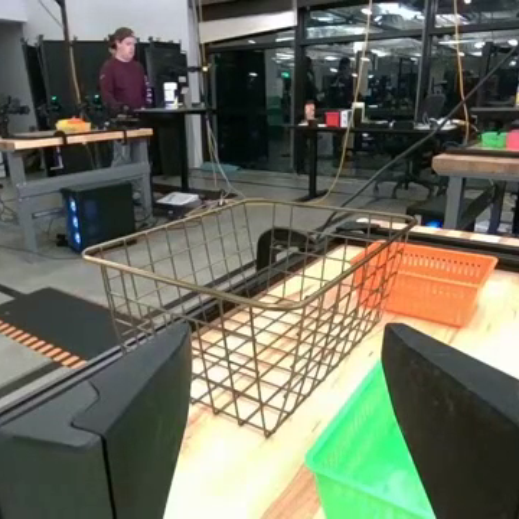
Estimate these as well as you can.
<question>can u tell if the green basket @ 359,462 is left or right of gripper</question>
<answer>right</answer>
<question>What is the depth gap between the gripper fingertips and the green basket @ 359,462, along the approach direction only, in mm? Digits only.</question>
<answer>154</answer>
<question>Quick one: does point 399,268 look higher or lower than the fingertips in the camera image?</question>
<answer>higher</answer>
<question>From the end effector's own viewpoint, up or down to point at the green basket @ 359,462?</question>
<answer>down</answer>
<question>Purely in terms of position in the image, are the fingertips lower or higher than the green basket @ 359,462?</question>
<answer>higher</answer>
